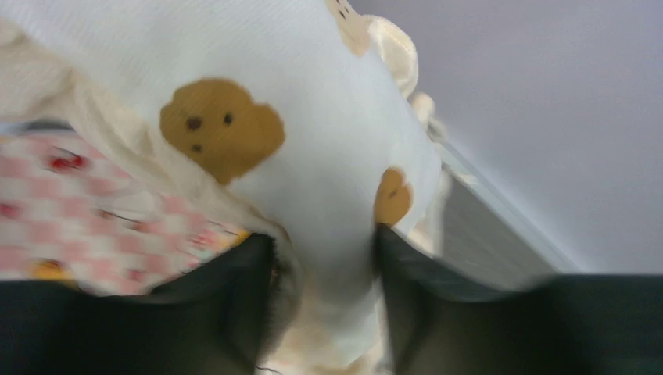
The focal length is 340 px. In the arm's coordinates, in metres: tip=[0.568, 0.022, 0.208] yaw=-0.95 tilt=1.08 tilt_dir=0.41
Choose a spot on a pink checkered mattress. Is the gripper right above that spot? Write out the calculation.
Pink checkered mattress: pixel (78, 226)
Spot straight below the gripper: (325, 230)
Error right in the picture ≈ -0.138 m
Error up in the picture ≈ 0.006 m
Picture right, in the arm's axes = (cos(yaw), sin(yaw)) = (cos(-0.95), sin(-0.95)) = (0.582, -0.813)
Picture up, in the arm's axes = (-sin(yaw), cos(yaw)) = (0.813, 0.582)
Move = error right × picture right + error up × picture up = -0.138 × (0.582, -0.813) + 0.006 × (0.813, 0.582) = (-0.075, 0.116) m
Target = tip + move = (0.568, 0.022) + (-0.075, 0.116) = (0.493, 0.138) m
Length of the move = √((-0.075)² + 0.116²) = 0.138 m
Lined up (within 0.02 m)? 0.138 ≥ 0.02, so no
